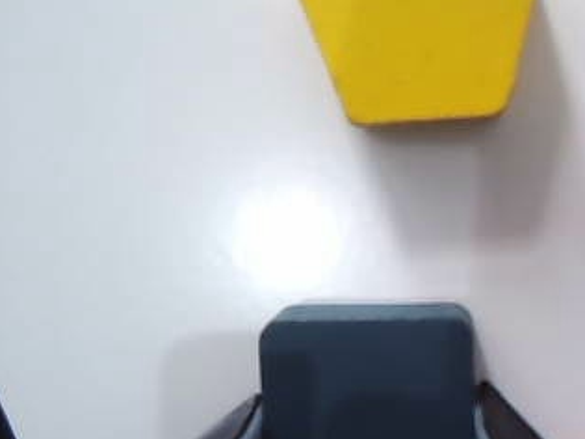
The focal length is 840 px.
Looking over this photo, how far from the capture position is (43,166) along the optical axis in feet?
0.49

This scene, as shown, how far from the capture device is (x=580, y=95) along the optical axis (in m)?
0.13

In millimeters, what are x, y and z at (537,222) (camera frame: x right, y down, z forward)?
(39, 0, 132)

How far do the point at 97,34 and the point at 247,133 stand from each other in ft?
0.10

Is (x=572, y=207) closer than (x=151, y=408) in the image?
Yes

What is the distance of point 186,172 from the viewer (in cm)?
14.5

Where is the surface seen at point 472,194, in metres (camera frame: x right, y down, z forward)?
(0.029, -0.004, 0.134)

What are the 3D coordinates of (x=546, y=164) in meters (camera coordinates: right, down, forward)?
(0.040, -0.009, 0.130)

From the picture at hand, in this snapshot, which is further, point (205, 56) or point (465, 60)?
point (205, 56)

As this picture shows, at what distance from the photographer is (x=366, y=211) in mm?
138

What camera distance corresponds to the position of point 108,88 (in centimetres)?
14.6

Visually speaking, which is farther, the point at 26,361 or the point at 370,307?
the point at 26,361

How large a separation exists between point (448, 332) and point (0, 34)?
3.46 inches

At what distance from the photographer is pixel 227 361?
0.482 ft

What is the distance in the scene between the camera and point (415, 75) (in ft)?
0.40

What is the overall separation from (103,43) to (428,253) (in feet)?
0.21

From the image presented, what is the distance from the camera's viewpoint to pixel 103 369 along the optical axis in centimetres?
15.3

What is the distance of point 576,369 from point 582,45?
0.05 metres

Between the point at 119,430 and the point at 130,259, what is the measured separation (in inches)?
1.21

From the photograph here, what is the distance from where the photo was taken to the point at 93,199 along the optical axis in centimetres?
14.9

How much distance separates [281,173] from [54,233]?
4.1cm
